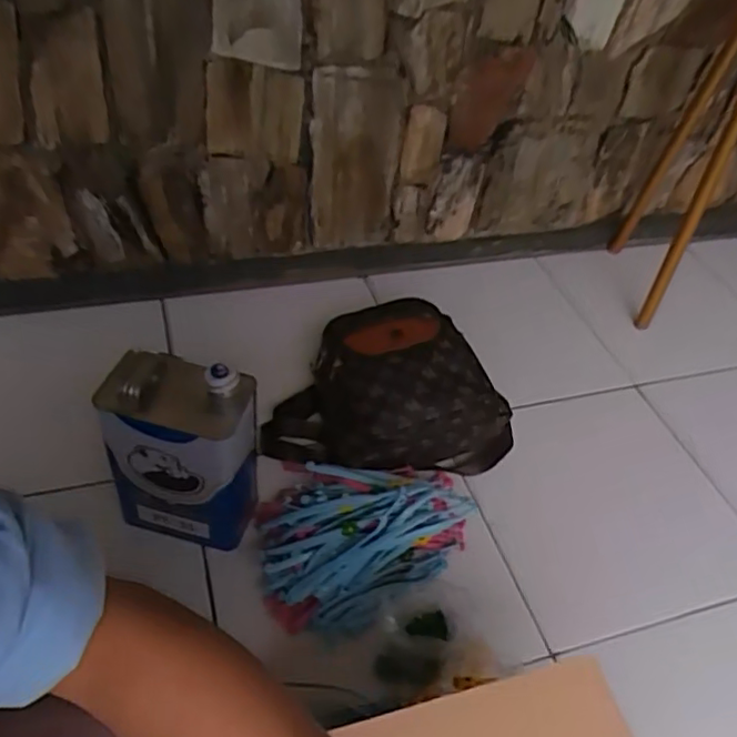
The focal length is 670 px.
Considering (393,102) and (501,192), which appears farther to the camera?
(501,192)

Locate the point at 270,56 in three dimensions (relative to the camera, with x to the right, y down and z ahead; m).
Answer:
(-0.149, -0.473, 1.011)

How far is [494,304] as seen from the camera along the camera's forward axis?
1335 mm

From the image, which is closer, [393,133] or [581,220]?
[393,133]

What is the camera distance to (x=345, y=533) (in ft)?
2.71

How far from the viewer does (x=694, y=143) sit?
1349 mm

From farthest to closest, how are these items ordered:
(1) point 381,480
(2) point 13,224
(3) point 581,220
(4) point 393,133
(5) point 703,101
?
1. (3) point 581,220
2. (5) point 703,101
3. (4) point 393,133
4. (2) point 13,224
5. (1) point 381,480

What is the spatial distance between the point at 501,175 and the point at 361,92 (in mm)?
338

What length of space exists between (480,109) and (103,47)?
603 millimetres

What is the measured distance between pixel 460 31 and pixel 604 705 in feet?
3.17

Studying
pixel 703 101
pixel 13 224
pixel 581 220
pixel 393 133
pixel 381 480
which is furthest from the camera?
pixel 581 220

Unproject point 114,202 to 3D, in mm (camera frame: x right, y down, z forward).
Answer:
(-401, -262, 1057)

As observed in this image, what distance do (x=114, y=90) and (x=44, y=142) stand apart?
0.414 ft

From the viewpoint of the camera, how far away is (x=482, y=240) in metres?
1.35

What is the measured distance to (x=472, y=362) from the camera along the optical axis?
38.07 inches

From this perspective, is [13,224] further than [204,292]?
No

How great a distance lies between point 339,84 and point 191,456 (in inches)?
25.72

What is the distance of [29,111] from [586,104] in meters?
0.94

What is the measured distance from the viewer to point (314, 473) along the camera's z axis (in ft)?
3.04

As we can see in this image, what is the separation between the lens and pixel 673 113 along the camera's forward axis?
1.29 meters

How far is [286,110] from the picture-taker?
1.03 m

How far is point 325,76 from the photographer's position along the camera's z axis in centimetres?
106.6

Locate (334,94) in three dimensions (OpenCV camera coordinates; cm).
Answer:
(-5.6, -45.3, 110.6)
